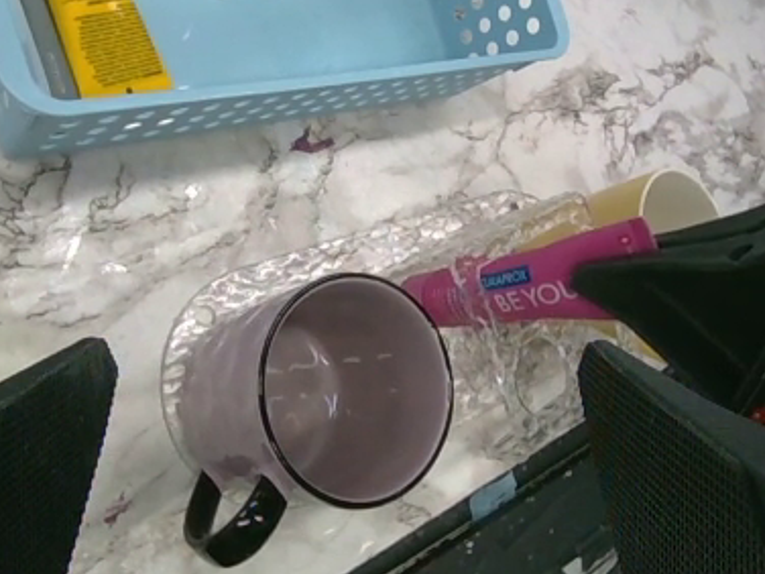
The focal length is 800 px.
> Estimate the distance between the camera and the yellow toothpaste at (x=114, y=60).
0.355m.
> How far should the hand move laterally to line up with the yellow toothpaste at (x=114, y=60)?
Left: 0.112m.
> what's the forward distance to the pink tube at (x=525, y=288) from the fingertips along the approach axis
0.132m.
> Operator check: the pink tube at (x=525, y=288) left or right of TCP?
Right.
